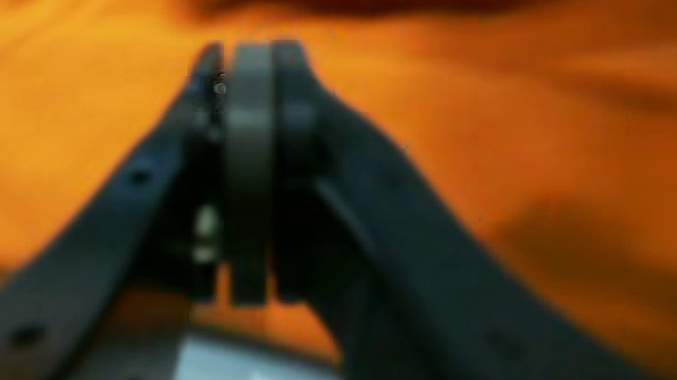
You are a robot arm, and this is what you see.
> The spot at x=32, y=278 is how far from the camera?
6.5 centimeters
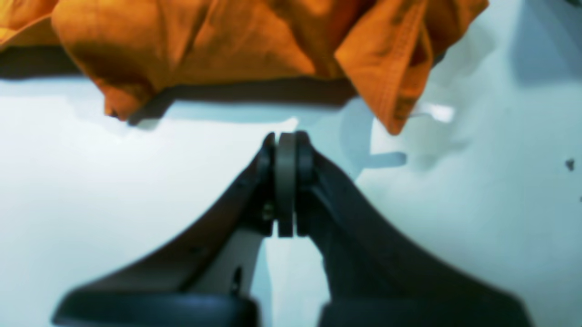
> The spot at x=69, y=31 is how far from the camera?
12.4 centimeters
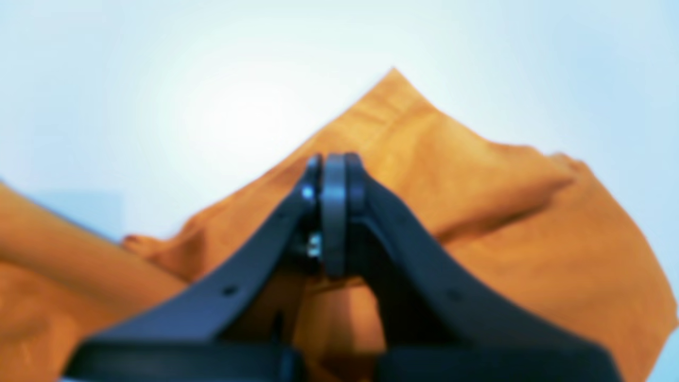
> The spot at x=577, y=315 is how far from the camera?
13.1 centimeters
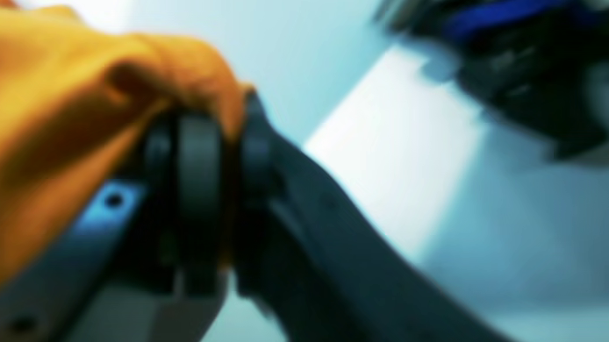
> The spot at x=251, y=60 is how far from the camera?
33.6 centimeters
